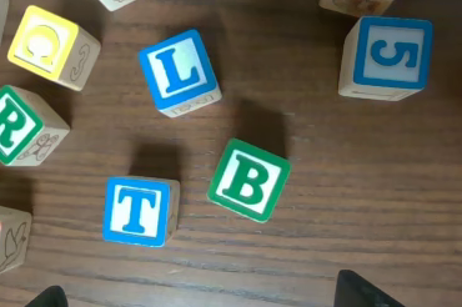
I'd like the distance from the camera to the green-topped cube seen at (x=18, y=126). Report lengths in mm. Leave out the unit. 198
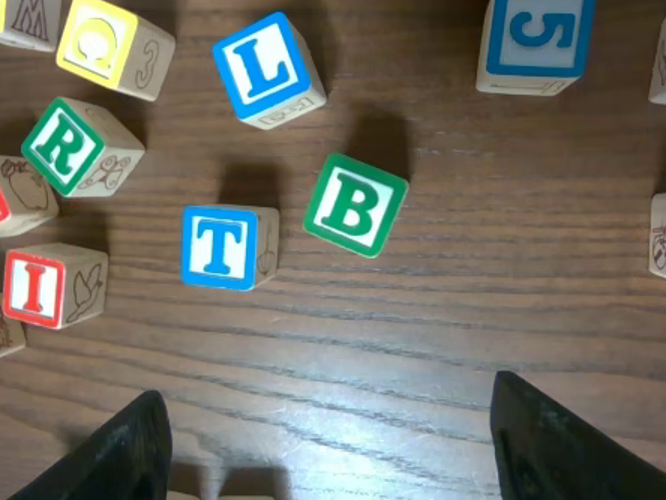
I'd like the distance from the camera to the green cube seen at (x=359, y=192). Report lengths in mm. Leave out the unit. 172
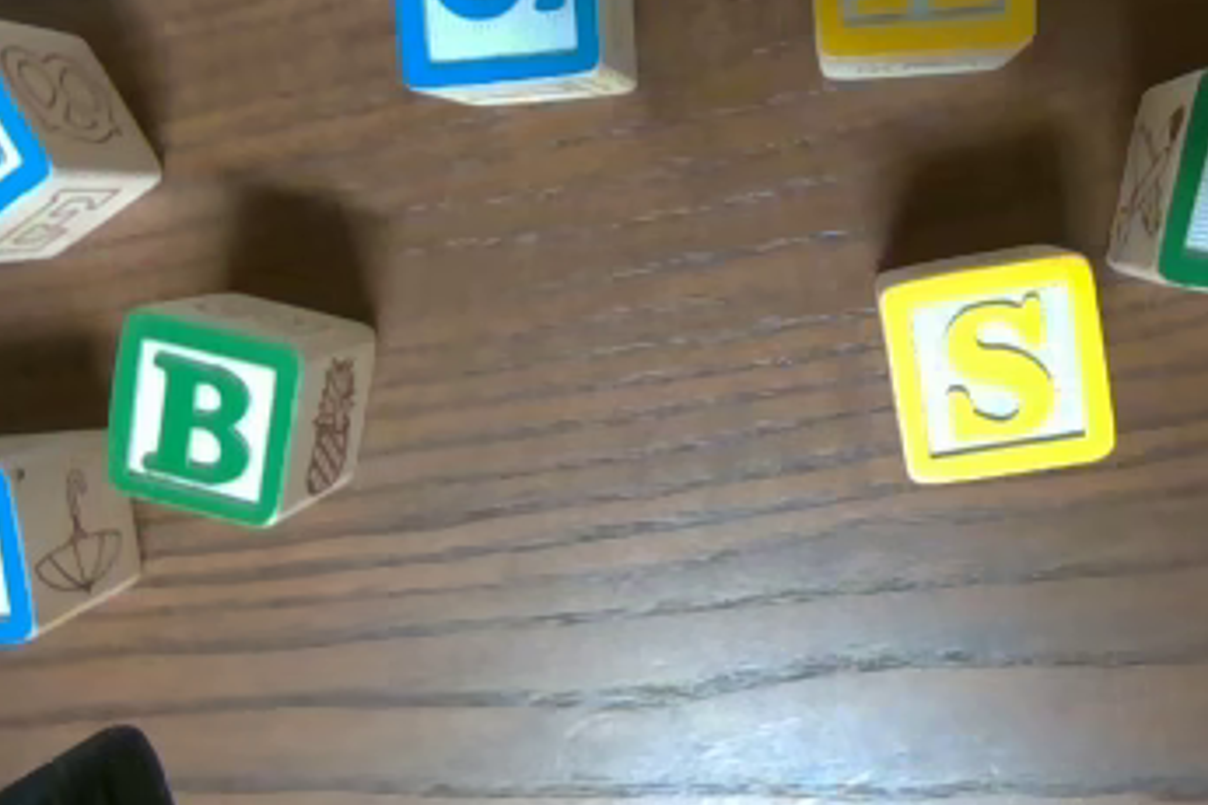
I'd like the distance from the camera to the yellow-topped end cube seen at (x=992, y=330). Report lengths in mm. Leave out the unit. 162
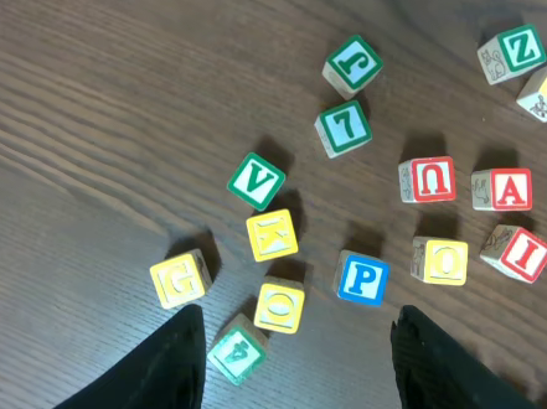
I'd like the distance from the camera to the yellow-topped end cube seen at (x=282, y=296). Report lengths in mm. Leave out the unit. 271
